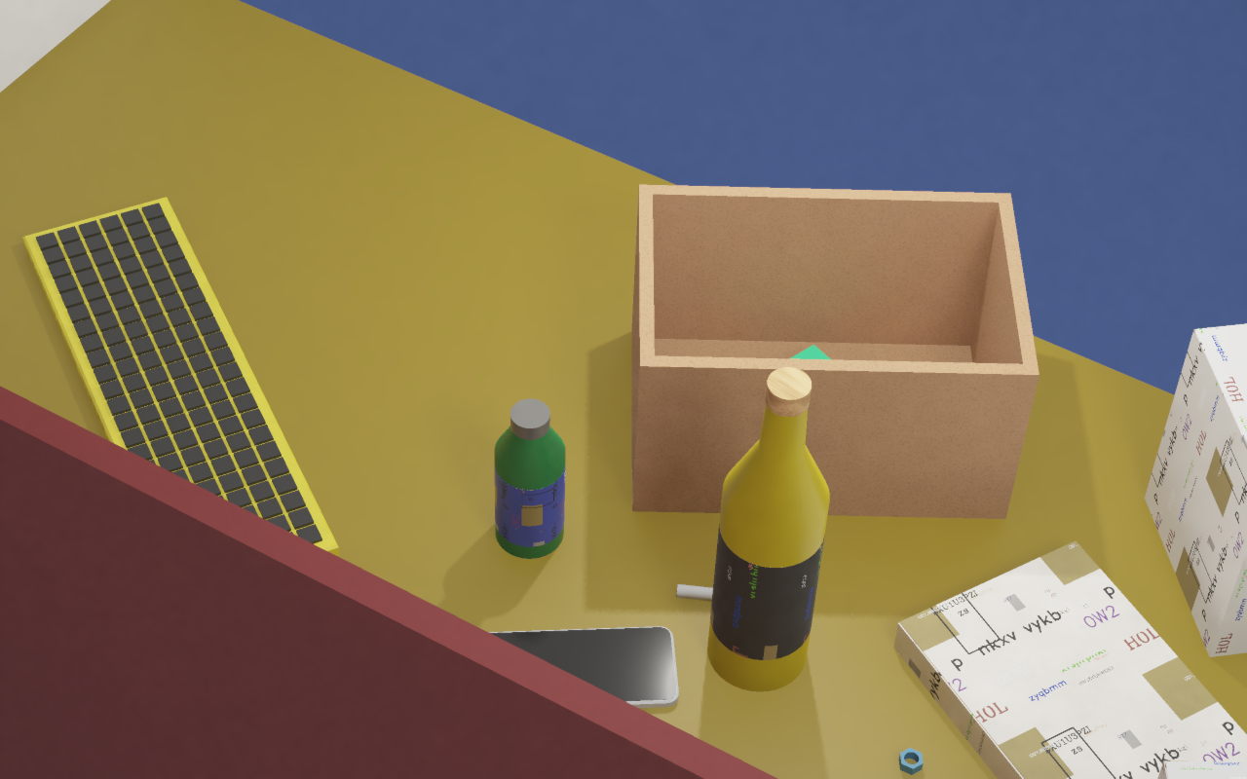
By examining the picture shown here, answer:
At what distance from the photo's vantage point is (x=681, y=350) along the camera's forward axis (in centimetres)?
206.7

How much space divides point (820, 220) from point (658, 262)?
0.458 ft

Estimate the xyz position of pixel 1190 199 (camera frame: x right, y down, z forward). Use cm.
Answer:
(76.4, -25.6, 328.2)

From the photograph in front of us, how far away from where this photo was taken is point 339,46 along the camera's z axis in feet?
7.64

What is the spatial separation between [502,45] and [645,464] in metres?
1.65

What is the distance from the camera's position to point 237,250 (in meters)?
2.14

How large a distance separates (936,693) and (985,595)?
0.09 metres

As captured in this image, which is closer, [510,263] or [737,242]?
[737,242]

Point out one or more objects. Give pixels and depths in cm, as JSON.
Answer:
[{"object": "keyboard", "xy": [170, 362], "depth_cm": 202.2}]

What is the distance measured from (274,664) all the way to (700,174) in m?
1.94

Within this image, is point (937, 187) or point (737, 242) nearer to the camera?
point (737, 242)

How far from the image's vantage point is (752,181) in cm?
327.8

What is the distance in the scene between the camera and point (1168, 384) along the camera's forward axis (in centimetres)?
304.9

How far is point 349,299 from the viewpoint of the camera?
2.10 m

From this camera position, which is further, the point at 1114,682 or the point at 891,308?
the point at 891,308

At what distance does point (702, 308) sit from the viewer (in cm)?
204.8

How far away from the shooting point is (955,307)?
204.7 cm

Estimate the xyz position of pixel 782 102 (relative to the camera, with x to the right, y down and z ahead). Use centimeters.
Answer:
(22.1, -39.9, 338.9)
